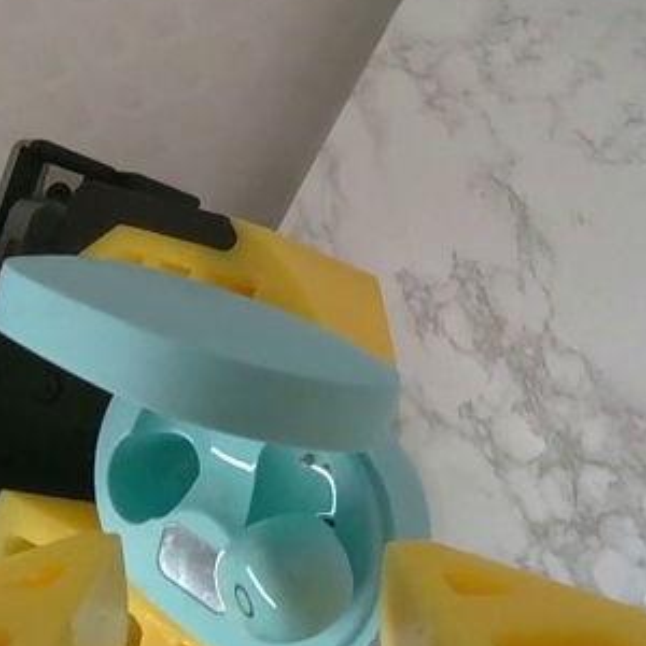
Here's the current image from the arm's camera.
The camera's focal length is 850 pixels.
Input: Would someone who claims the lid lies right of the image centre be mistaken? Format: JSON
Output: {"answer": "yes"}
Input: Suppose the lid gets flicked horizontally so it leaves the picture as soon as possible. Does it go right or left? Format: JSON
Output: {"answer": "left"}
